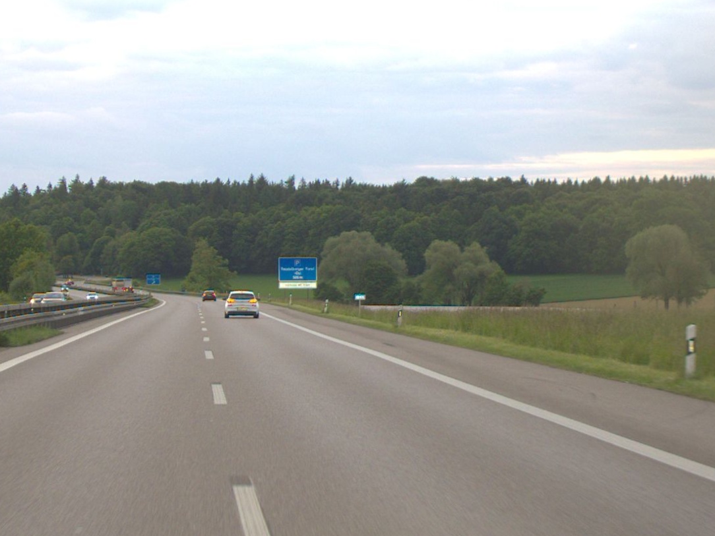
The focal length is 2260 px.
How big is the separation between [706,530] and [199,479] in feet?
14.7

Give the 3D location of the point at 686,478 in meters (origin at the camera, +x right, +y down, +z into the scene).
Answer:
(2.64, 1.68, 18.24)

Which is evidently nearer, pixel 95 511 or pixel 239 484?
pixel 95 511

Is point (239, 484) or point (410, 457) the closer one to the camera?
point (239, 484)

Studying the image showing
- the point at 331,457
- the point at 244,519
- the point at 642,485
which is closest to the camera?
the point at 244,519

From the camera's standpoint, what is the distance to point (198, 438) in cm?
2177

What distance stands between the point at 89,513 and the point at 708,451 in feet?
26.8

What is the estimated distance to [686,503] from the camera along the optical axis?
16.2 m

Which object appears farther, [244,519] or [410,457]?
[410,457]

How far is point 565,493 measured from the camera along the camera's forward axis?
655 inches

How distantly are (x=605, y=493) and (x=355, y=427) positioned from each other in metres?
7.25

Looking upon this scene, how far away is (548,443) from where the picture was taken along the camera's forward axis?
859 inches

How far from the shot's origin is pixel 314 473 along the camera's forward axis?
18.1m

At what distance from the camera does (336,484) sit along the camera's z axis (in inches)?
670

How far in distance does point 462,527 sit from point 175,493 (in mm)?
2777

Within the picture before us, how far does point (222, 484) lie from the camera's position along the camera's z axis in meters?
16.9

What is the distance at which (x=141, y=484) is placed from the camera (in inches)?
658

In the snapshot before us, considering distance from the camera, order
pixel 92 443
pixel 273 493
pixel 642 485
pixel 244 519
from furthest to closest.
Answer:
pixel 92 443 > pixel 642 485 > pixel 273 493 > pixel 244 519

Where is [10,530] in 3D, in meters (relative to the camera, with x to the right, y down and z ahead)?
(-2.10, 1.58, 13.58)

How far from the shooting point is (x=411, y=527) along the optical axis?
46.4 ft

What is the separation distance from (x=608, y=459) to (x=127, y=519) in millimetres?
6687

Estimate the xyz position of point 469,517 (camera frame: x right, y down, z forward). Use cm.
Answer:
(73, 162, 1477)

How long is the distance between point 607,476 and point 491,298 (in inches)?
2413
